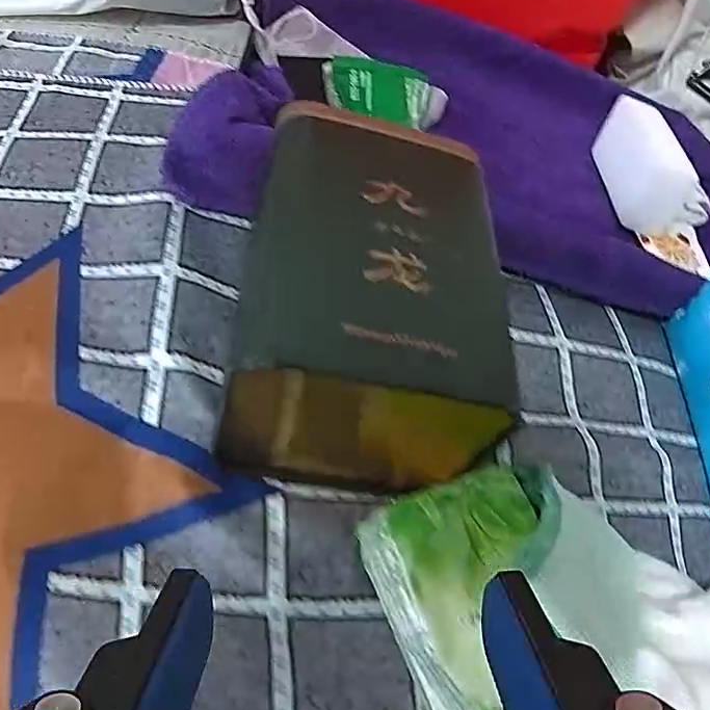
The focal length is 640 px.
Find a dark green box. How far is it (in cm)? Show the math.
Position in the image: (369, 305)
Edges: (241, 283), (508, 325)
Apparent span = √((508 - 241)² + (325 - 283)²) = 270 px
Real span ≈ 7.7 cm
Distance from the camera = focal length × real span / apparent span = 640 × 7.7 / 270 = 18.3 cm
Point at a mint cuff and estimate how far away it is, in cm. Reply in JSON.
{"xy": [629, 596], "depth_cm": 20.2}
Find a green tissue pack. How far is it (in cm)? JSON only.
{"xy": [442, 585], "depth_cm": 17.5}
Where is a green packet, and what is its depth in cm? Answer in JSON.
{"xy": [374, 91], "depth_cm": 30.5}
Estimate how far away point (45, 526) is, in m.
0.171
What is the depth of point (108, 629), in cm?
16.2
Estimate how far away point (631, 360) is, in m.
0.287
